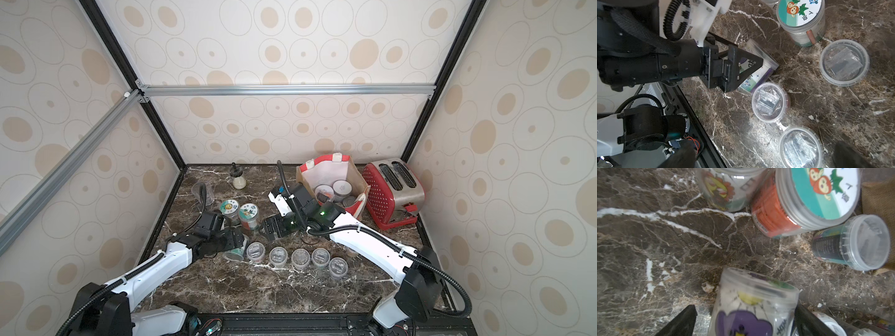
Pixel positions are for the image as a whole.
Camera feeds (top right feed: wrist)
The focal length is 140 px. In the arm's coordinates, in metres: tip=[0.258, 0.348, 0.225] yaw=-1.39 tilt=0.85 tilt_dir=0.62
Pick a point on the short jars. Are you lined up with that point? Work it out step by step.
Short jars: pixel (801, 152)
Spot straight below the gripper: (806, 129)
Error right in the image ~ -0.010 m
Error up in the image ~ -0.032 m
Image right, in the arm's axes = (cos(yaw), sin(yaw)) = (cos(-1.39), sin(-1.39)) = (0.180, -0.984)
Image up, in the arm's axes = (-sin(yaw), cos(yaw)) = (0.984, 0.180)
Move = error right * image right + error up * image up = -0.010 * (0.180, -0.984) + (-0.032) * (0.984, 0.180) = (-0.033, 0.004) m
Goal = tip + move = (0.258, 0.348) + (-0.033, 0.004) = (0.225, 0.352) m
Distance to move = sqrt((-0.033)**2 + 0.004**2) = 0.033 m
Lined up (within 0.02 m)? 0.033 >= 0.02, so no
